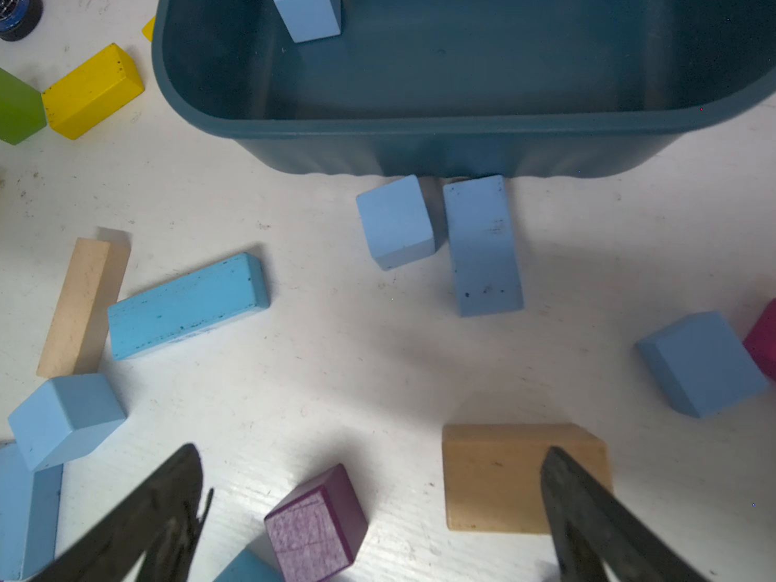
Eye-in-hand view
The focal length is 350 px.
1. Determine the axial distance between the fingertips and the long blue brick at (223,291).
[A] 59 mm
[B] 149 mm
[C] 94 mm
C
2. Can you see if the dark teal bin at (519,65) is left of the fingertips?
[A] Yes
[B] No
B
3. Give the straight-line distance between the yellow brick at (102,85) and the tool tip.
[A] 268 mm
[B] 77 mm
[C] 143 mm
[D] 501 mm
A
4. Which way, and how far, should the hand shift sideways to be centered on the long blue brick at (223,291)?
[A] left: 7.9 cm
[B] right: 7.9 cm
A
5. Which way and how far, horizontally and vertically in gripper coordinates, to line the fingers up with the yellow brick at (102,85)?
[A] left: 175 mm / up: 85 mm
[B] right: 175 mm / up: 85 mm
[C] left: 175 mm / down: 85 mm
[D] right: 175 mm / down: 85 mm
A
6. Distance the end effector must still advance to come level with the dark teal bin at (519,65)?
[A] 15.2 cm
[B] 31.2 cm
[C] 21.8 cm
A
